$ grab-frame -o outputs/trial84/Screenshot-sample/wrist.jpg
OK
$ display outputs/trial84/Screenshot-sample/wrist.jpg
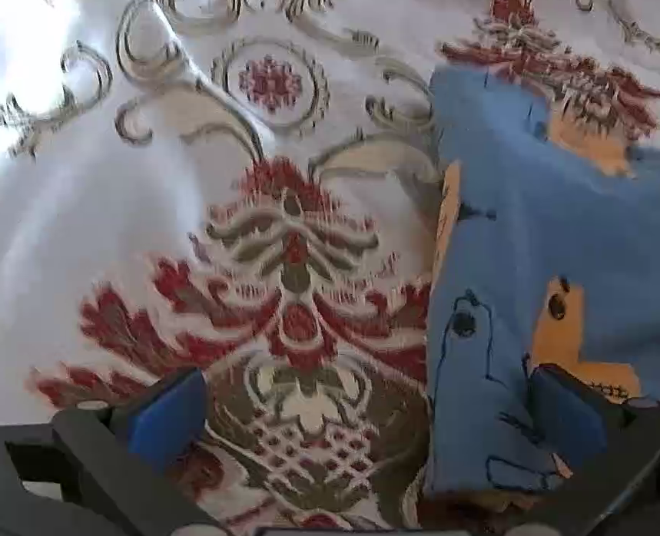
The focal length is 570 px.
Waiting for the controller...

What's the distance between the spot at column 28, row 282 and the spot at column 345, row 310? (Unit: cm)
11
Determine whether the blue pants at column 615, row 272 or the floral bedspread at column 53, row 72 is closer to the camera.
blue pants
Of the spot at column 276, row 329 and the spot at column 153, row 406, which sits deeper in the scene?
spot at column 276, row 329
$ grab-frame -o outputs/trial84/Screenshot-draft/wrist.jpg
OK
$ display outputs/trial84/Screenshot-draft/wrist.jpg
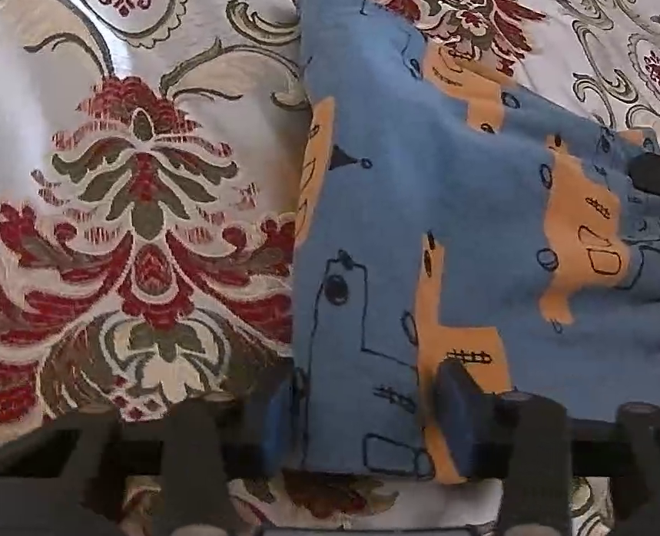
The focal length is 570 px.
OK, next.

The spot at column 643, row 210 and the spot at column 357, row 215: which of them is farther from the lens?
spot at column 643, row 210
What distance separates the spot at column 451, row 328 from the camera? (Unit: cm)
17
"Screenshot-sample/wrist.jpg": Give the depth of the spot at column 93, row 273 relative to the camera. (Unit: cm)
20
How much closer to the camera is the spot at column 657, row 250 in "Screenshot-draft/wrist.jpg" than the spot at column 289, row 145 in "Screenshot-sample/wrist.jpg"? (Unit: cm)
5
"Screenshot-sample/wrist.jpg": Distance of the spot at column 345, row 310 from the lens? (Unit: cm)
20
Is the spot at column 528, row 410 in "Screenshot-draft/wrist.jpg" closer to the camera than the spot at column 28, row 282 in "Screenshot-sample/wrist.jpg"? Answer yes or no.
Yes
